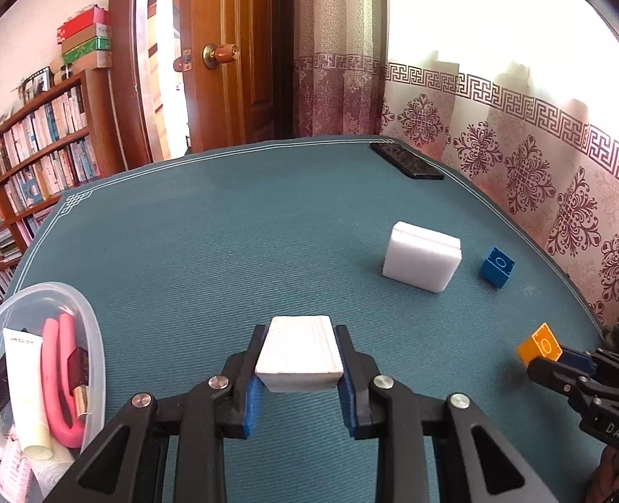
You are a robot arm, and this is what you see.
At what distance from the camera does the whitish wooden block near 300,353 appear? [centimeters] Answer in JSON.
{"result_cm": 9}
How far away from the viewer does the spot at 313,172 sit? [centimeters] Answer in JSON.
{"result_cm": 38}
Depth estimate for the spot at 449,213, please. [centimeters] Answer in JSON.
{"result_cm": 31}
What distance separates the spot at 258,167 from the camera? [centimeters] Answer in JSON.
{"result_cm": 39}
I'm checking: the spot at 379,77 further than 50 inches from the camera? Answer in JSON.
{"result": false}
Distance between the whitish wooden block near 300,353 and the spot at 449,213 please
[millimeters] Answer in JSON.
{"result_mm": 306}
